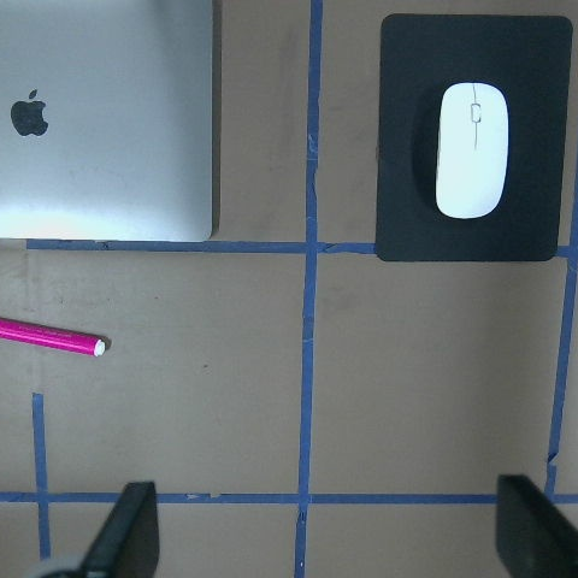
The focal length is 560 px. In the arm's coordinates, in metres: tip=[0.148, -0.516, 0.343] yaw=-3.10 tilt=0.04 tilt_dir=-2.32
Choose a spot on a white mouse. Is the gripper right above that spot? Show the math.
White mouse: at (473, 141)
Going straight down, the gripper lands at: (286, 319)
Error right in the picture ≈ 0.157 m
Error up in the picture ≈ 0.151 m
Picture right, in the arm's axes = (cos(yaw), sin(yaw)) = (cos(-3.10), sin(-3.10)) = (-0.999, -0.042)
Picture up, in the arm's axes = (-sin(yaw), cos(yaw)) = (0.042, -0.999)
Move = error right × picture right + error up × picture up = 0.157 × (-0.999, -0.042) + 0.151 × (0.042, -0.999) = (-0.151, -0.157) m
New position = tip + move = (0.148, -0.516) + (-0.151, -0.157) = (-0.003, -0.673) m
Distance to move = √((-0.151)² + (-0.157)²) = 0.218 m
Lined up (within 0.02 m)? 0.218 ≥ 0.02, so no
